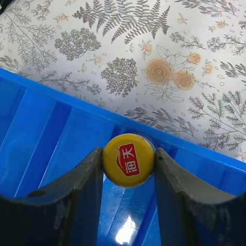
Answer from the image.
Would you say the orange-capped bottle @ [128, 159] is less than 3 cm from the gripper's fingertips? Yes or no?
Yes.
